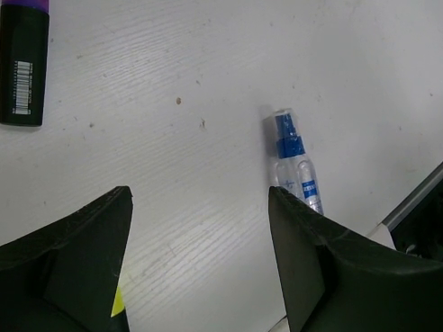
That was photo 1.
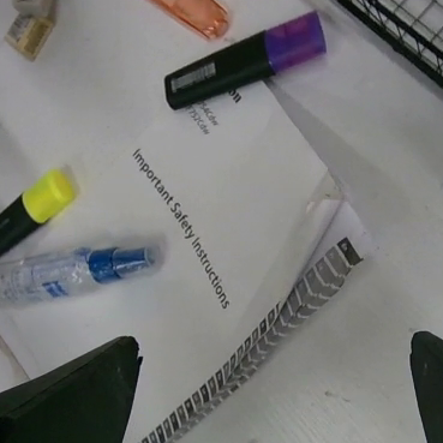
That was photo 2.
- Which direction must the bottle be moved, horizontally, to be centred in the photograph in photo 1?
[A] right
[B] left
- [B] left
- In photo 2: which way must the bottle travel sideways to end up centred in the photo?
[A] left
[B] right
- [B] right
